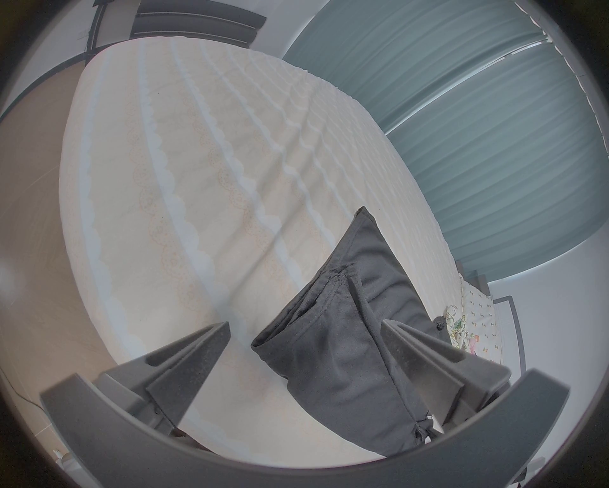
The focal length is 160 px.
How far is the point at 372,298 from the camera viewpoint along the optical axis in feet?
0.717

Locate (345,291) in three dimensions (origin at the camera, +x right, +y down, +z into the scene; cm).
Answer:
(4.8, 5.4, 18.3)

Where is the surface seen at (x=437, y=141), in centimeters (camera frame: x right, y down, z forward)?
(110.1, -84.8, 98.1)

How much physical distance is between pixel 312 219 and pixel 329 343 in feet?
0.474

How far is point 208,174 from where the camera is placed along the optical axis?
145 mm

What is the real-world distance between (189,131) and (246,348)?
0.758 ft

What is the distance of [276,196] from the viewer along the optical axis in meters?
0.187

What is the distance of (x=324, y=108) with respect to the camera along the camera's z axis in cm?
41.5

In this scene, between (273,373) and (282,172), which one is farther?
(282,172)

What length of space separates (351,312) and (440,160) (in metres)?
1.597

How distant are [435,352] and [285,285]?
0.129 m

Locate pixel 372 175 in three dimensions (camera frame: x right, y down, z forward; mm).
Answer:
(188, -189, 414)

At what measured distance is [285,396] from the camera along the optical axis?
0.114m

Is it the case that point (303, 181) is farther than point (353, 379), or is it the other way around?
point (303, 181)

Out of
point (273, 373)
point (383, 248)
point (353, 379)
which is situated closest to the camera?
point (273, 373)

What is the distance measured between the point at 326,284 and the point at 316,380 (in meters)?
0.097

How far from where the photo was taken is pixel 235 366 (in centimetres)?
10.5

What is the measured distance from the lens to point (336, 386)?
136 millimetres

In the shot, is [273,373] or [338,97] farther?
[338,97]

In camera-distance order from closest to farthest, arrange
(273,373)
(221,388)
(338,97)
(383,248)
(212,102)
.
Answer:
(221,388), (273,373), (212,102), (383,248), (338,97)

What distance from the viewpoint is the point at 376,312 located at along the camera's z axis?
0.213m

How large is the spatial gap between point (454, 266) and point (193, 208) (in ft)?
5.105

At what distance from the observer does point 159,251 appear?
101mm
